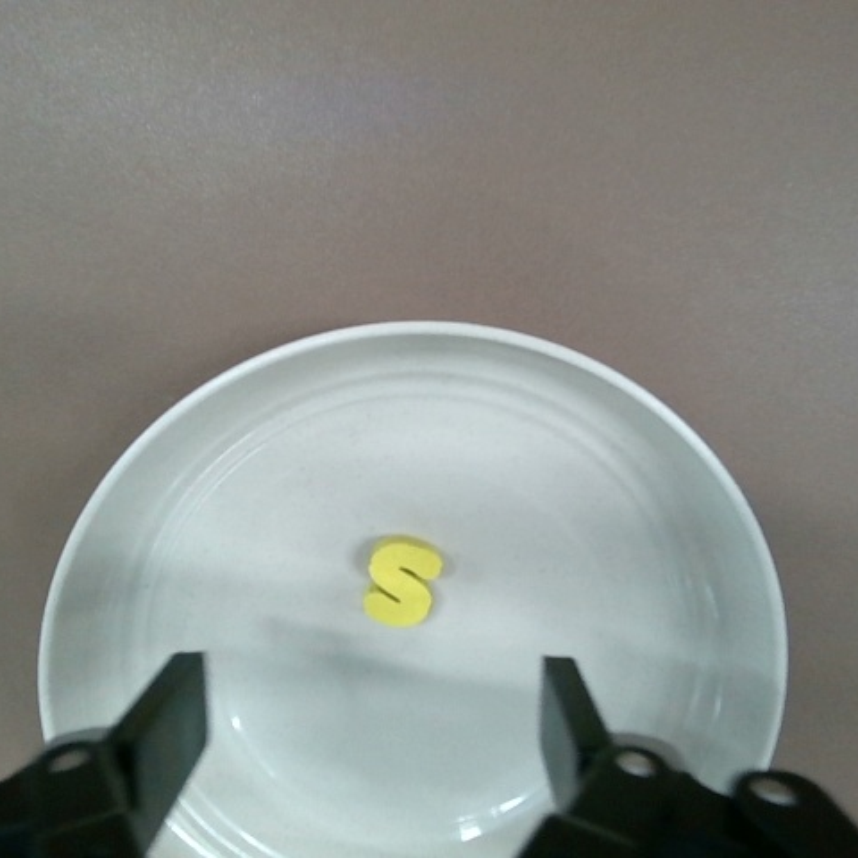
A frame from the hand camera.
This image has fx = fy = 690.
need the TCP aimed at the beige plate at (206,517), camera frame up or down?
A. up B. down
A
Tell me whether the jaws would still fall short of the beige plate at (206,517) once pushed 0.7 inches along their axis.
A. No B. Yes
B
Sideways move to line up with the beige plate at (206,517), please.
A. left: 1.9 inches B. right: 1.9 inches
A
